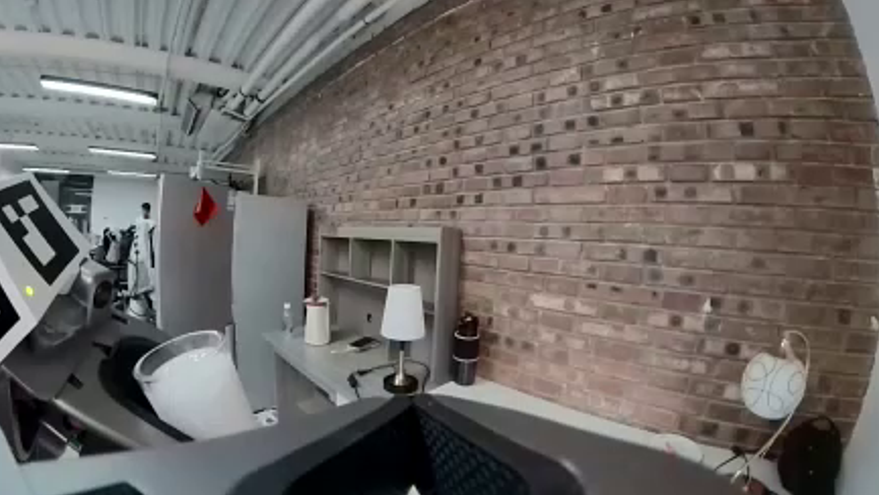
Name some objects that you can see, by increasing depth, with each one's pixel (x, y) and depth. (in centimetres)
1. white table lamp: [402, 321]; 102.2 cm
2. white canister: [317, 325]; 142.0 cm
3. grey shelf unit: [358, 264]; 151.8 cm

